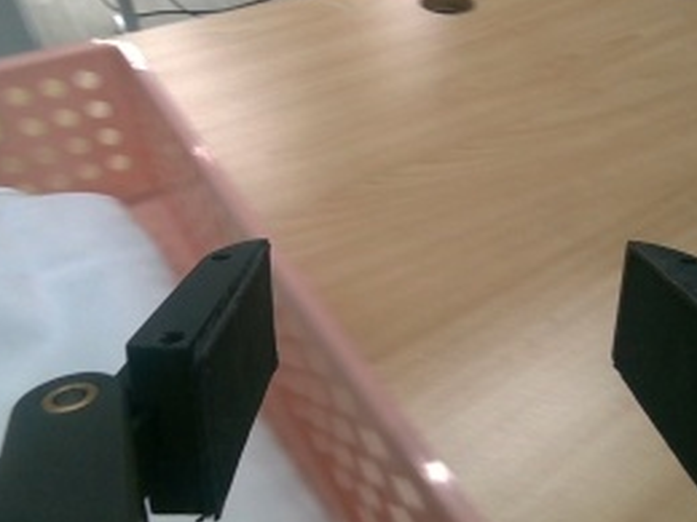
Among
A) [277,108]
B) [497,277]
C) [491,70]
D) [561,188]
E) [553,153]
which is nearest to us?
[497,277]

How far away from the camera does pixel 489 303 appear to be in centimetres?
26.5

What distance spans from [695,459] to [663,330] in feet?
0.060

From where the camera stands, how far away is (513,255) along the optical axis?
0.287 metres

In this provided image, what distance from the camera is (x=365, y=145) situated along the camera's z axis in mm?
357

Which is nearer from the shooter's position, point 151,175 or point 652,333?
point 652,333

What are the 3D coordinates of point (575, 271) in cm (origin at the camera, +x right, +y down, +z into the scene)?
(11.1, 0.5, 27.7)

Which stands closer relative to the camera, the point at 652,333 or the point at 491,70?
the point at 652,333

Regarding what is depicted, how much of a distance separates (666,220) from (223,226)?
231mm

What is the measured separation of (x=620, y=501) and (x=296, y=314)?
13.4 cm

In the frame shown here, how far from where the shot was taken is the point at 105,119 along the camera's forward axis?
29.8 cm

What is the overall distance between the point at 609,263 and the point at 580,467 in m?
0.111

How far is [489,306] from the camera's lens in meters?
0.265

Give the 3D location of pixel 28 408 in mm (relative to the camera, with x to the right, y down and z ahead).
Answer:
(-35, 16, 68)

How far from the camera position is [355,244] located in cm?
29.7

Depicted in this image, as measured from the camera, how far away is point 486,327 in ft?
0.839

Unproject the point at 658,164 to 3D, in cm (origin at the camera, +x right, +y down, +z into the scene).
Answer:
(18.7, -5.8, 33.4)

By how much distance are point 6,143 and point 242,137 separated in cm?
12.8

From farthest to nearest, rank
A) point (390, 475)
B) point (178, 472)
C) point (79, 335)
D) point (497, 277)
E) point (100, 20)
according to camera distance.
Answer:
point (100, 20)
point (497, 277)
point (79, 335)
point (390, 475)
point (178, 472)

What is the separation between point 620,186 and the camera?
321 millimetres

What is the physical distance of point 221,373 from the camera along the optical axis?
7.8 centimetres

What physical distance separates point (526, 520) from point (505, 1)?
0.451m

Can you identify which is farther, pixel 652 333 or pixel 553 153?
pixel 553 153
